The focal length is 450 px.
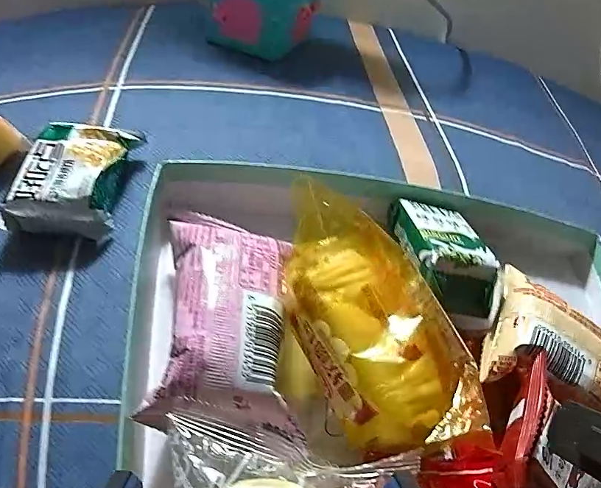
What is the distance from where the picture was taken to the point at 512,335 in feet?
0.612

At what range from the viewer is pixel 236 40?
34.2 cm

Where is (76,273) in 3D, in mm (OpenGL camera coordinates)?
(-110, -10, -206)

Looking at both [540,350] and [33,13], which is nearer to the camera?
[540,350]

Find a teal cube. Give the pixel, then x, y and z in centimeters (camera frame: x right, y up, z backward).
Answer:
(262, 2), at (-2.3, 18.6, -30.8)

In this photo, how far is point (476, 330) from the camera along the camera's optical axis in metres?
0.207

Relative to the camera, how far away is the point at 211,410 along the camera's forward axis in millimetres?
146

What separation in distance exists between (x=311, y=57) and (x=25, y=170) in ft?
0.814

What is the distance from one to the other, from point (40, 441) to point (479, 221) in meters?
0.264

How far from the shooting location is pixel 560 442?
0.400 ft

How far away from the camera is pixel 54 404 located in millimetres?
166

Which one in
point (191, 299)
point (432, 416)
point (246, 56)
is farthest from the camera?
point (246, 56)

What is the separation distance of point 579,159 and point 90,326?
0.447m

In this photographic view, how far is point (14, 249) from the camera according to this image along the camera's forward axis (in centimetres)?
20.7

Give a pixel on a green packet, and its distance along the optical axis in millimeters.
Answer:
(67, 182), 206 millimeters

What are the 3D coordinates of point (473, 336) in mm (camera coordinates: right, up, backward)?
(85, -42, -208)

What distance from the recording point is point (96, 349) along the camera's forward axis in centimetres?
18.4

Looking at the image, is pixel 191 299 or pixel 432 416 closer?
pixel 432 416

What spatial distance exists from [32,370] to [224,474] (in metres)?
0.111
